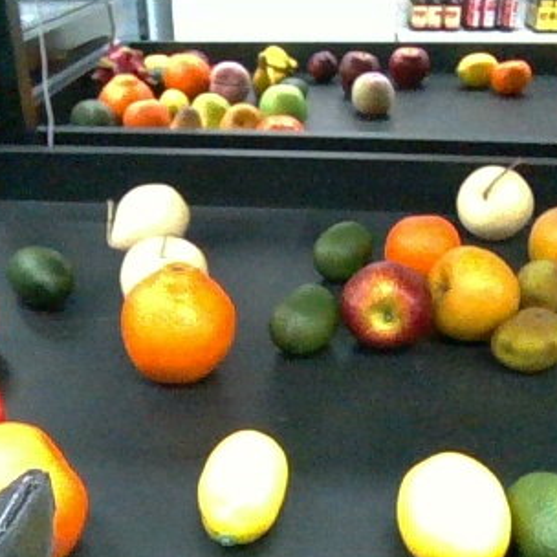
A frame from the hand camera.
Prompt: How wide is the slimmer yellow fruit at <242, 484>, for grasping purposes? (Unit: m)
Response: 0.059 meters

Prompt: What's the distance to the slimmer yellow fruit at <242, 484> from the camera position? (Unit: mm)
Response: 478 millimeters

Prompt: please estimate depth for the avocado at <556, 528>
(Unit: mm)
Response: 439 millimeters

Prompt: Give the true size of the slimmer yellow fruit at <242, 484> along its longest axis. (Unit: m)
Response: 0.083 meters

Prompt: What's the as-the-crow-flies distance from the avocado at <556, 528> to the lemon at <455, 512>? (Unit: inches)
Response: 2.4 inches

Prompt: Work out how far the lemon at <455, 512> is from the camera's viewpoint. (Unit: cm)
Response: 43.9 centimeters

